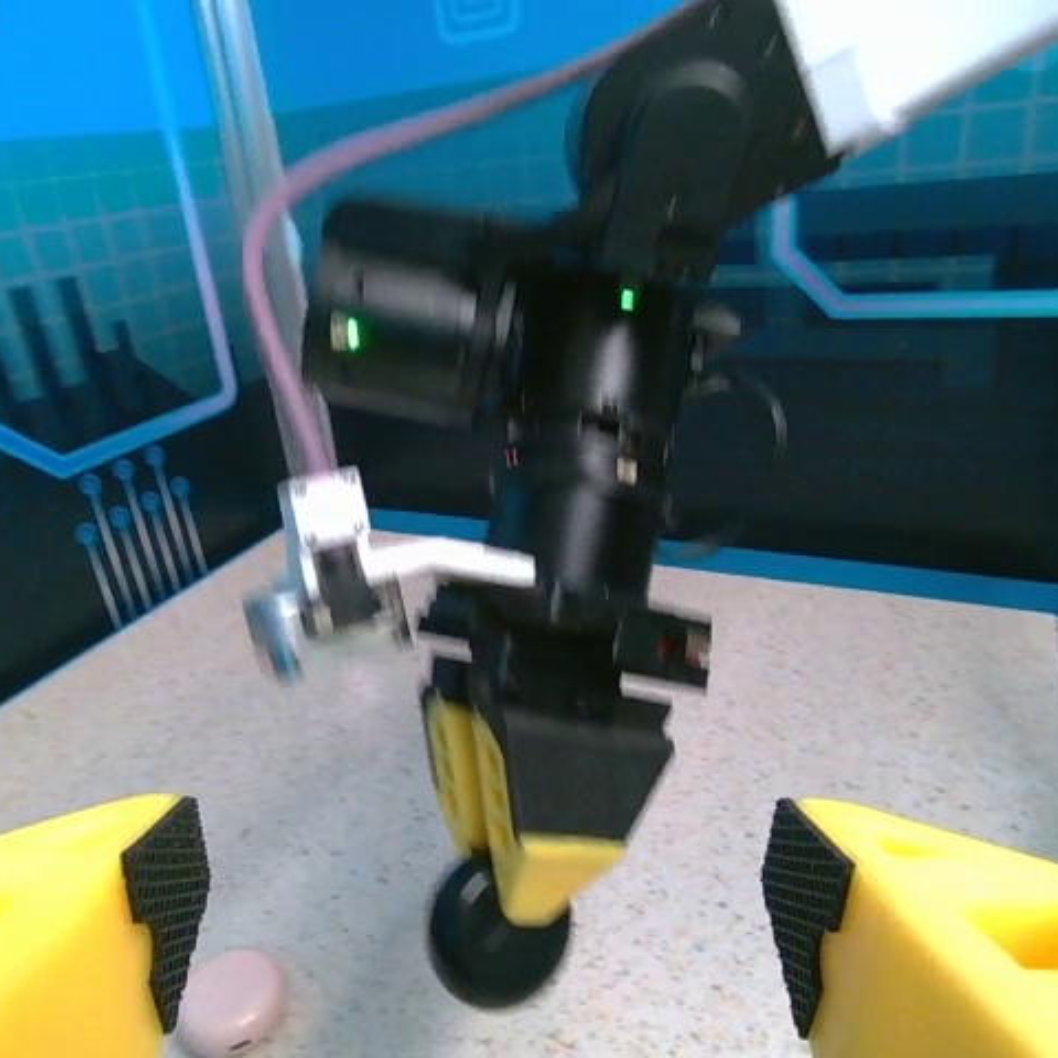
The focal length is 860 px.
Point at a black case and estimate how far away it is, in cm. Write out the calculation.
Location: (499, 940)
Opposite edges: (435, 902), (547, 977)
Size in the image = sqrt((547 - 435)^2 + (977 - 902)^2) = 135 px
Real size: about 4.1 cm
Distance from the camera = focal length * real size / size in the image = 860 * 4.1 / 135 = 26.1 cm
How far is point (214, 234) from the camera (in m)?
0.832
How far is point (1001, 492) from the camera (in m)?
0.648
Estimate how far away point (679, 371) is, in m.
0.276
